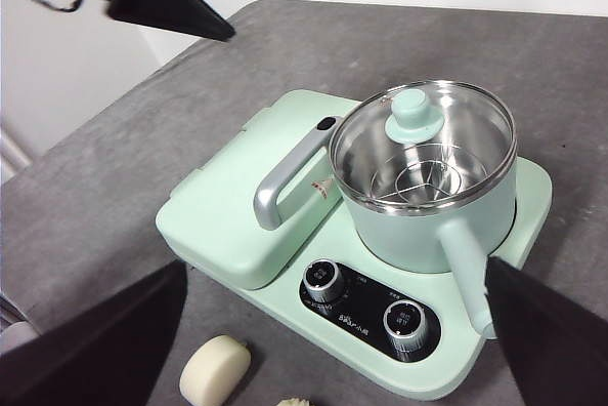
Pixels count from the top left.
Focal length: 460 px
- the smooth cream-white oblong bun at x=217, y=366 up/down from approach axis (gripper frame) (mm; use signs: + is down): +243
- L/R offset to the smooth cream-white oblong bun at x=217, y=366 (mm; count left as positive): +105
